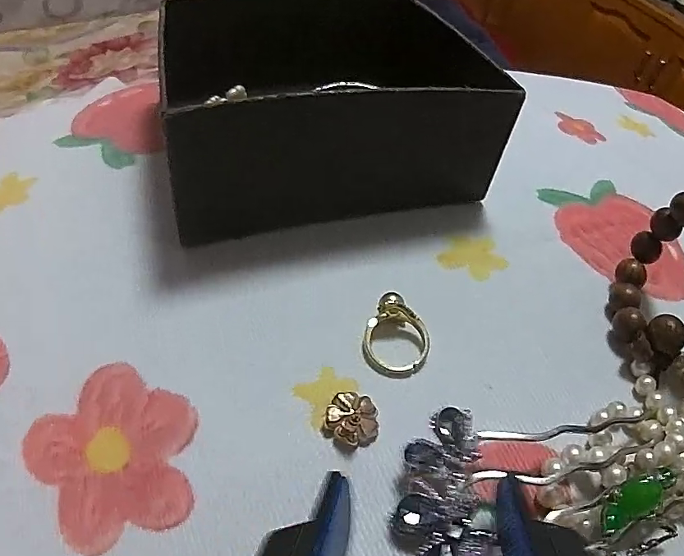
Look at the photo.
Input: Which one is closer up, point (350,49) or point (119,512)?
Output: point (119,512)
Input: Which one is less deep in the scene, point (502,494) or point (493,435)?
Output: point (502,494)
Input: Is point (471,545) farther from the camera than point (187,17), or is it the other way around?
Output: point (187,17)
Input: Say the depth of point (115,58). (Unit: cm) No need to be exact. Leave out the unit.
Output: 93
